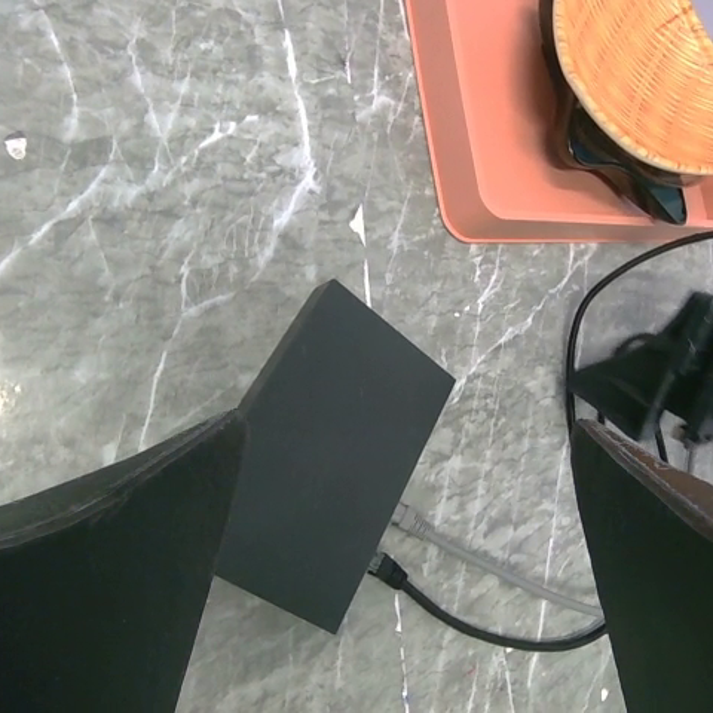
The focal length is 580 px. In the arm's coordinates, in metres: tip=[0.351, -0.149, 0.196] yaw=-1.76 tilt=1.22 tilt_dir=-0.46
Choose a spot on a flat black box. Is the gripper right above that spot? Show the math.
Flat black box: at (329, 462)
Going straight down, the gripper lands at: (204, 463)
Offset right in the image ≈ 0.056 m
Offset up in the image ≈ 0.002 m
Image right, in the arm's axes = (cos(yaw), sin(yaw)) = (cos(-1.76), sin(-1.76)) = (-0.188, -0.982)
Image up, in the arm's axes = (-sin(yaw), cos(yaw)) = (0.982, -0.188)
Move = offset right × image right + offset up × image up = 0.056 × (-0.188, -0.982) + 0.002 × (0.982, -0.188) = (-0.009, -0.055) m
Goal = tip + move = (0.351, -0.149) + (-0.009, -0.055) = (0.342, -0.204) m
Length of the move = √((-0.009)² + (-0.055)²) = 0.056 m
Lined up (within 0.02 m)? 0.056 ≥ 0.02, so no
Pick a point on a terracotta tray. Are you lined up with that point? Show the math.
Terracotta tray: at (476, 134)
Going straight down, the gripper lands at: (204, 463)
Offset right in the image ≈ 0.136 m
Offset up in the image ≈ 0.219 m
Image right, in the arm's axes = (cos(yaw), sin(yaw)) = (cos(-1.76), sin(-1.76)) = (-0.188, -0.982)
Image up, in the arm's axes = (-sin(yaw), cos(yaw)) = (0.982, -0.188)
Move = offset right × image right + offset up × image up = 0.136 × (-0.188, -0.982) + 0.219 × (0.982, -0.188) = (0.189, -0.175) m
Goal = tip + move = (0.351, -0.149) + (0.189, -0.175) = (0.540, -0.324) m
Length of the move = √(0.189² + (-0.175)²) = 0.258 m
Lined up (within 0.02 m)? 0.258 ≥ 0.02, so no
